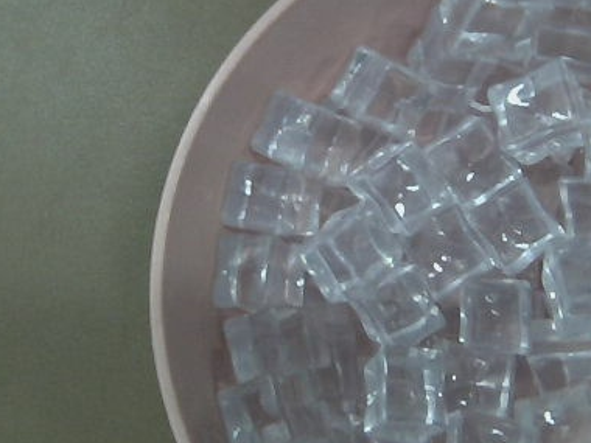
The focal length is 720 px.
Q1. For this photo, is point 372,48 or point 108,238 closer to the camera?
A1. Point 372,48.

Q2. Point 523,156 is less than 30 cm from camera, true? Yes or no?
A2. Yes.

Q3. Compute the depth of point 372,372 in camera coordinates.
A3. Roughly 21.8 cm.

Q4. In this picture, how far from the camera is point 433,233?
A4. Roughly 22.2 cm.

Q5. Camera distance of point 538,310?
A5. Roughly 22.0 cm.

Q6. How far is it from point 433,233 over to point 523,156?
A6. Roughly 3.6 cm.

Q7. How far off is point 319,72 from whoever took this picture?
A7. Roughly 21.2 cm.

